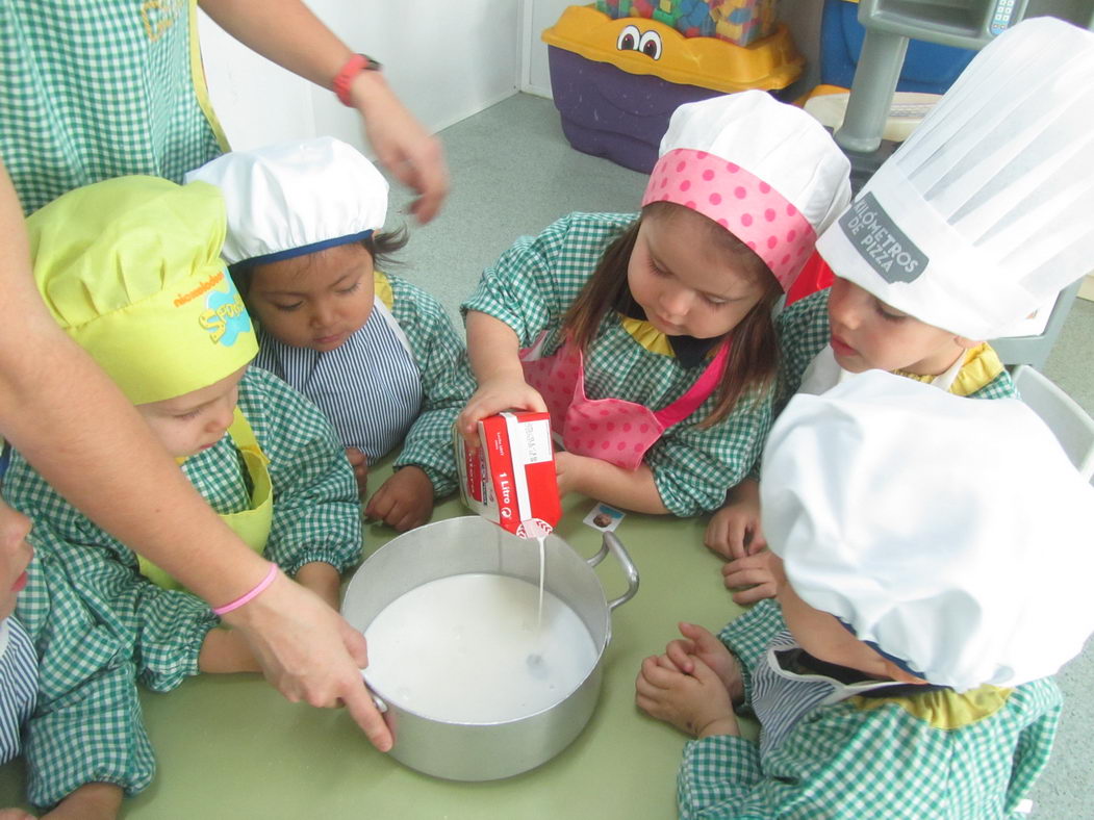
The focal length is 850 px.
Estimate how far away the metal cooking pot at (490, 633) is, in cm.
71.3
